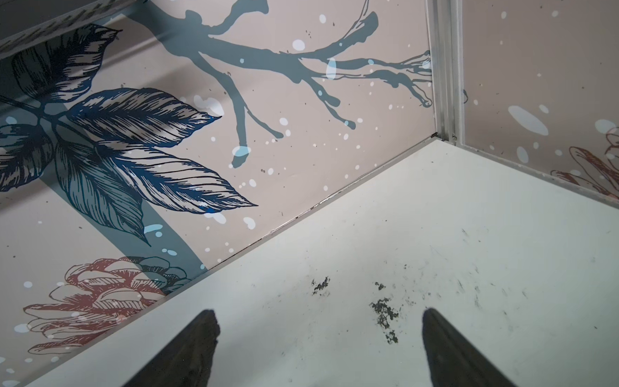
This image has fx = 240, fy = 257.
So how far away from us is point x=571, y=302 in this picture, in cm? about 21.2 centimetres
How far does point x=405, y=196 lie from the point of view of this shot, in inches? about 15.3 inches
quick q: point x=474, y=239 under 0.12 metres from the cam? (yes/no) no
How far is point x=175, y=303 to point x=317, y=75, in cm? about 43.2 centimetres
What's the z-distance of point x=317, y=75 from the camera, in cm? about 39.2 centimetres
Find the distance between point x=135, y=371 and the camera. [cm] about 34.6 centimetres
